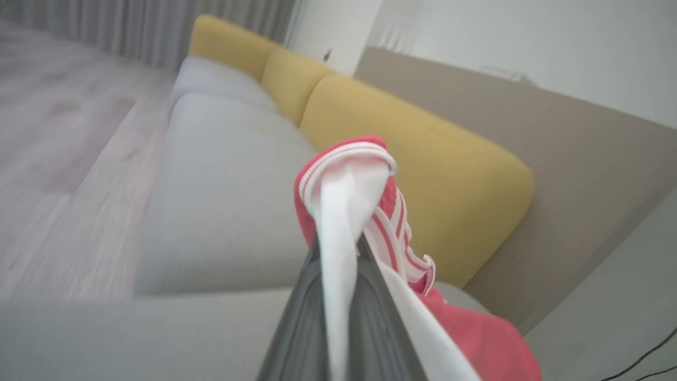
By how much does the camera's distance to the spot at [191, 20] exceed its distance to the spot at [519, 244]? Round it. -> About 185 centimeters
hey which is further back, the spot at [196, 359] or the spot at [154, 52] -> The spot at [154, 52]
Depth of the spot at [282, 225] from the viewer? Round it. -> About 55 centimeters
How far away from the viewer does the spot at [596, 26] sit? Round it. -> About 89 centimeters
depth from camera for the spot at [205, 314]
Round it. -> About 31 centimeters
